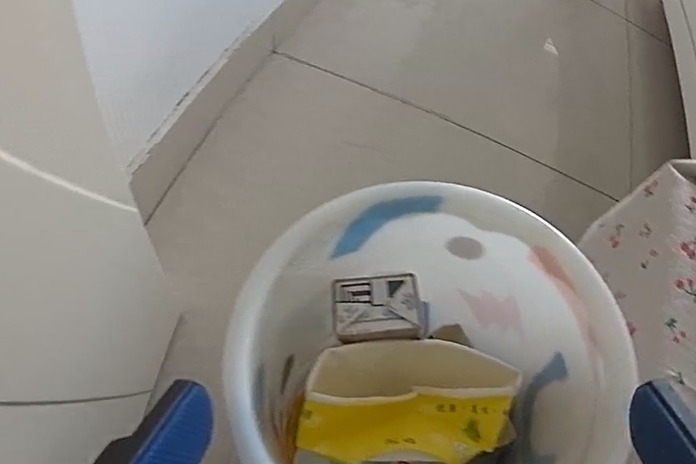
> Edge to edge, how wide is the crushed yellow paper cup seen at (433, 400)? [millimeters] No need to be exact.
66
> distance camera the crushed yellow paper cup seen at (433, 400)
[millimeters] No need to be exact.
285
